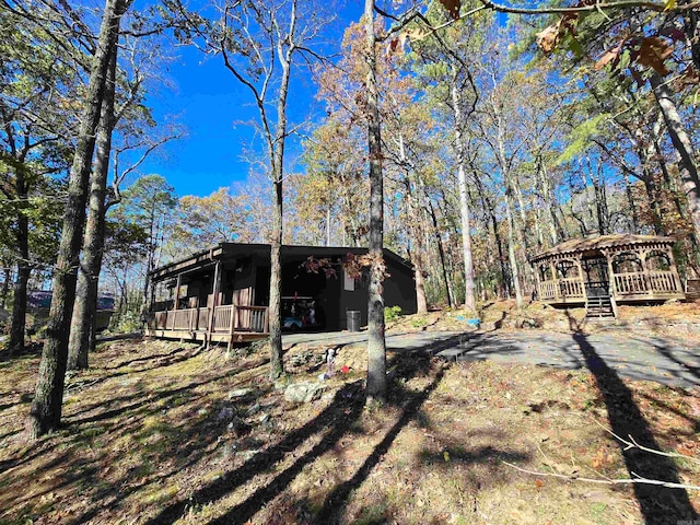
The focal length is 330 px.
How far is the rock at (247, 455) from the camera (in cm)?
475.6
